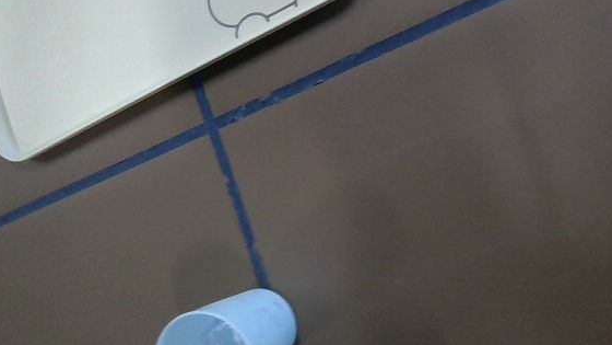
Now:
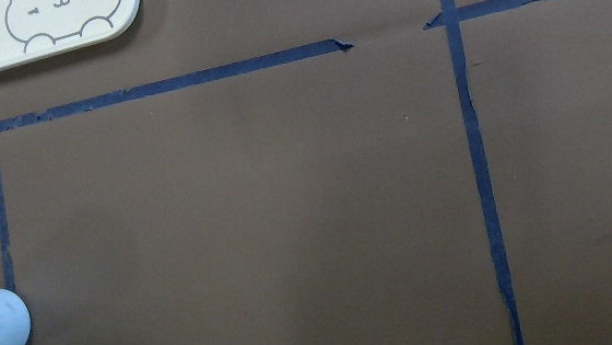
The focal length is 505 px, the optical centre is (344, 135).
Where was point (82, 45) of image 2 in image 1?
[301, 15]
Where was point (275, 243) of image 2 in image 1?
[573, 188]
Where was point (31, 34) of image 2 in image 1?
[240, 17]
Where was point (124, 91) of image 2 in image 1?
[355, 54]
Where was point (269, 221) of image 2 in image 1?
[560, 164]
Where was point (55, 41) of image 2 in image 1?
[268, 17]
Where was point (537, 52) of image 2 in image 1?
out of view
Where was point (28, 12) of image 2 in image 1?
out of view
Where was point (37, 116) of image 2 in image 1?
[262, 102]
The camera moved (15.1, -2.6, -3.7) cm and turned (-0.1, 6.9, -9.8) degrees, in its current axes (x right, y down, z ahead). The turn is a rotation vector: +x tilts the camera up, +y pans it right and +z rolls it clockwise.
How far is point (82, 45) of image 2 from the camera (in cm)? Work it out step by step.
In image 1: (301, 15)
Lens distortion: small
Corrected for the turn = (301, 15) rotated by (0.1, -6.9, 9.8) degrees = (261, 1)
Shift in x = 261 − 82 = 179 px
Pixels from centre = 261 − 344 = -83 px
Depth = (focal length × move right − pixels from centre × move ahead) / shift = (505 × 15.1 − (-83) × (-3.7)) / 179 = (7625.5 − 307.1) / 179 = 7318.4 / 179 = 40.9 cm
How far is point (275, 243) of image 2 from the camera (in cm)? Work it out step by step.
In image 1: (573, 188)
Lens distortion: small
Corrected for the turn = (573, 188) rotated by (0.1, -6.9, 9.8) degrees = (492, 216)
Shift in x = 492 − 275 = 217 px
Pixels from centre = 492 − 344 = 148 px
Depth = (focal length × move right − pixels from centre × move ahead) / shift = (505 × 15.1 − 148 × (-3.7)) / 217 = (7625.5 − (-547.6)) / 217 = 8173.1 / 217 = 37.7 cm
